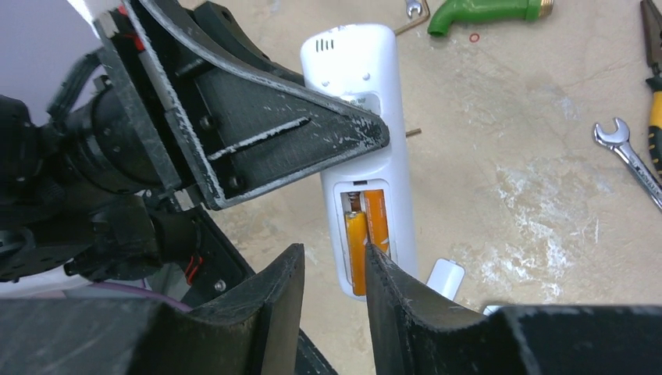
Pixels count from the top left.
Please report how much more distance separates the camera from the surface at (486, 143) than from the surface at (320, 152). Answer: Seen from the camera, the surface at (486, 143) lies further off than the surface at (320, 152) by about 6.6 in.
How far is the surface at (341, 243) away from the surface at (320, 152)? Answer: Taking depth into account, the surface at (341, 243) and the surface at (320, 152) are 2.0 in apart.
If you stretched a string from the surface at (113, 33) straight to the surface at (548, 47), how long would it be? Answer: Going straight from the surface at (113, 33) to the surface at (548, 47) covers 13.3 in.
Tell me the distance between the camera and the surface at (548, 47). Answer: The surface at (548, 47) lies at roughly 12.0 in from the camera.
